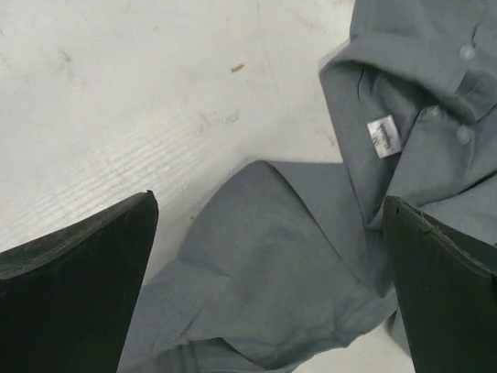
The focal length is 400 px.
Give me the fingertip distance to the rumpled collar at x=409, y=71.
(a) 441 millimeters
(b) 203 millimeters
(c) 94 millimeters
-> b
